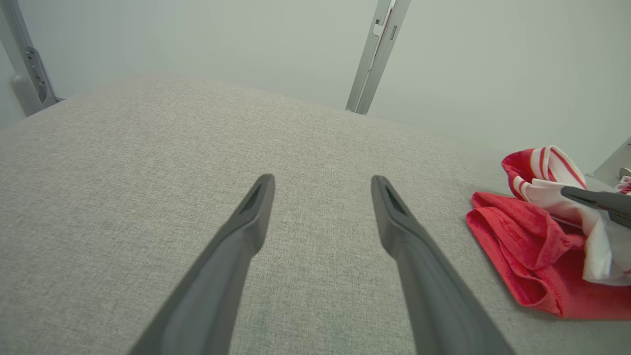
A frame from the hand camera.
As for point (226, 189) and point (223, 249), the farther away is point (226, 189).
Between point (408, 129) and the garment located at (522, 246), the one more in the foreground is the garment located at (522, 246).
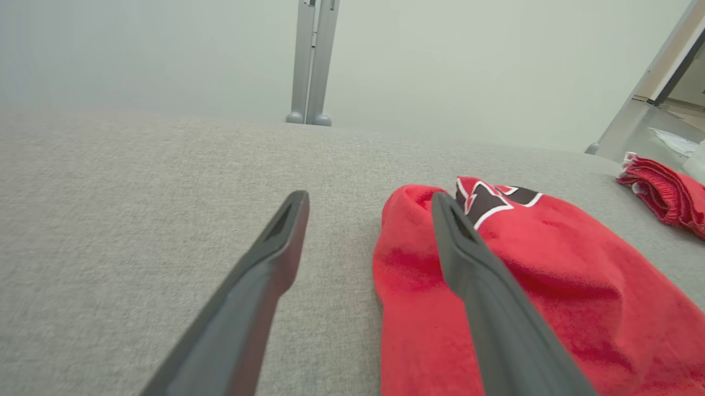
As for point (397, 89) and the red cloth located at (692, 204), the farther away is point (397, 89).
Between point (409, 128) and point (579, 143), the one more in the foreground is point (409, 128).
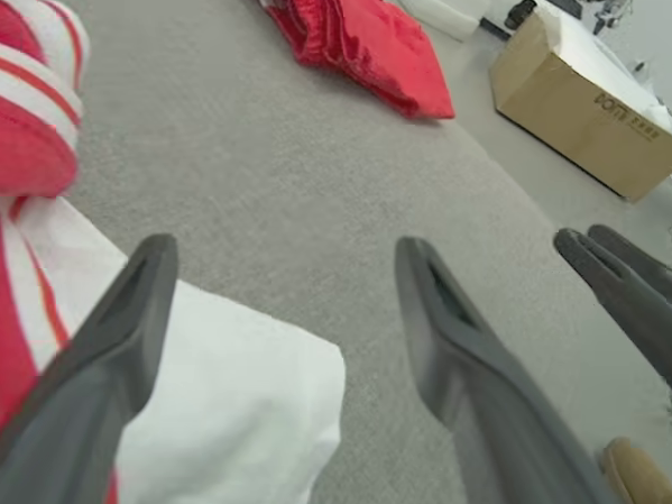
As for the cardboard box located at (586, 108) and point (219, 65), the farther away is the cardboard box located at (586, 108).
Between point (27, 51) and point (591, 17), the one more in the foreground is point (27, 51).
